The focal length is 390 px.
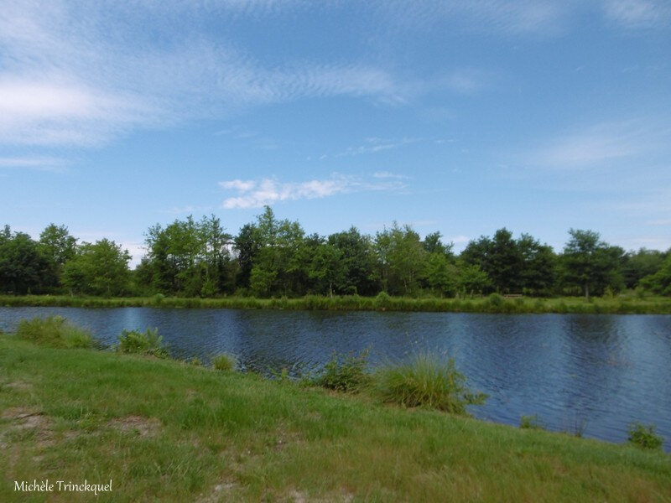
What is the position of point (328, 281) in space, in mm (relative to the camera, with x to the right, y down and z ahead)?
(-1061, 4432, 57531)

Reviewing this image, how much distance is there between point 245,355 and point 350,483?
17.1 m

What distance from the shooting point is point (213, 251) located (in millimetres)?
67000

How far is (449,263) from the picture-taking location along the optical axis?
208 ft

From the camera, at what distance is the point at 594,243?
54.5 meters

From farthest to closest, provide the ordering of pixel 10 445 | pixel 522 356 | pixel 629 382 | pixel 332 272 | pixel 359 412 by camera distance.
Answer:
pixel 332 272, pixel 522 356, pixel 629 382, pixel 359 412, pixel 10 445

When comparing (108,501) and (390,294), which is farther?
(390,294)

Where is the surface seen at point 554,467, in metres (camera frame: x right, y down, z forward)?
(2.72, 2.67, 4.79)

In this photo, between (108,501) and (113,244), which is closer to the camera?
(108,501)

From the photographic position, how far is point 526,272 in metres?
60.1

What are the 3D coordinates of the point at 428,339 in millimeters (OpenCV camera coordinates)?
(6084, 5754, 25375)

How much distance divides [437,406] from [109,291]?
65.7 m

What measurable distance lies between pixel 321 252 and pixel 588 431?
4754 centimetres

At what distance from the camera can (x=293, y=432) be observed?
603 cm

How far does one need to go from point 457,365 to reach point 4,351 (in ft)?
56.9

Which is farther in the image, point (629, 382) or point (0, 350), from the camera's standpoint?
point (629, 382)

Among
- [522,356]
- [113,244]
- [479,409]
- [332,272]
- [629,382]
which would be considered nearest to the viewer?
[479,409]

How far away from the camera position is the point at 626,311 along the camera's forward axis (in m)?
41.5

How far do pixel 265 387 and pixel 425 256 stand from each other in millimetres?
54915

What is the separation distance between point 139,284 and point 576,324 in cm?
6661

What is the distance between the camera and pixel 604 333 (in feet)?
91.8

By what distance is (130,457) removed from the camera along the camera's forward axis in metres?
4.66

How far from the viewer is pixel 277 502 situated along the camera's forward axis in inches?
148
